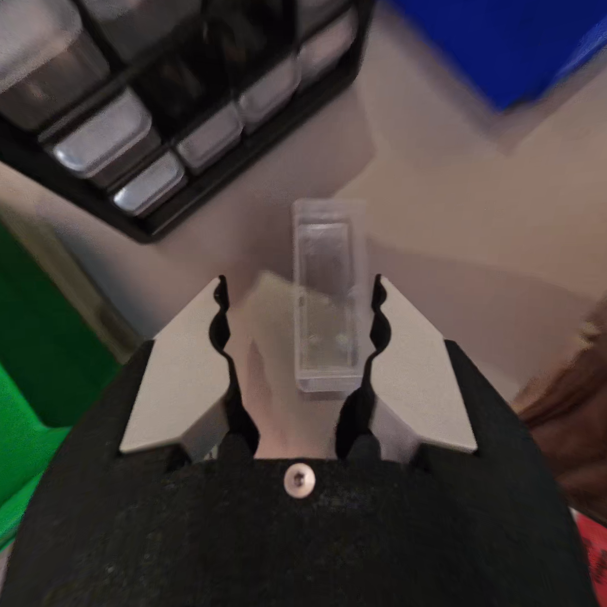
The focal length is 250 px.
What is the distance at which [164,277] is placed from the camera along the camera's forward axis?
0.772 ft

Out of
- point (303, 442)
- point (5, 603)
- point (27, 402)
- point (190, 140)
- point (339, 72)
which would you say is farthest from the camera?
point (339, 72)

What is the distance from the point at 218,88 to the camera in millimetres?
181

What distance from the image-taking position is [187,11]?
133 millimetres

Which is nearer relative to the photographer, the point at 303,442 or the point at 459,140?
the point at 303,442

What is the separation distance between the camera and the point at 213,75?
6.73 inches

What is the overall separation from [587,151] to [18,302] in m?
0.51

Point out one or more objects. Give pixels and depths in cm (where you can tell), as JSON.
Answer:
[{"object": "blue bin", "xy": [492, 42], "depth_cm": 22.3}, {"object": "clear plastic drawer", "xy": [328, 295]}, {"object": "green bin", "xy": [33, 328], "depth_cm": 16.3}, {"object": "black cabinet", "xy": [148, 115], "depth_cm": 14.8}]

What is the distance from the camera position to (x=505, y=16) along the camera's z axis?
0.674ft

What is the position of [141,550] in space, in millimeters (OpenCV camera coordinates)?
(-26, 40, 41)

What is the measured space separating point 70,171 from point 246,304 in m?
0.14

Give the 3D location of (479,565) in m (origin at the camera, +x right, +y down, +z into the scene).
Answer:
(0.028, 0.041, 0.040)

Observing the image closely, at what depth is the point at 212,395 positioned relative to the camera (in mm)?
70

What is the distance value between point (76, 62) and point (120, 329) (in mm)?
184

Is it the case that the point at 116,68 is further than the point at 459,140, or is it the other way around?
the point at 459,140

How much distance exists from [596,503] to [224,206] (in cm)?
43.1

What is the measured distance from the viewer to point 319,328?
0.761 feet

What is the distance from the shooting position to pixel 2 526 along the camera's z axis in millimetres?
158
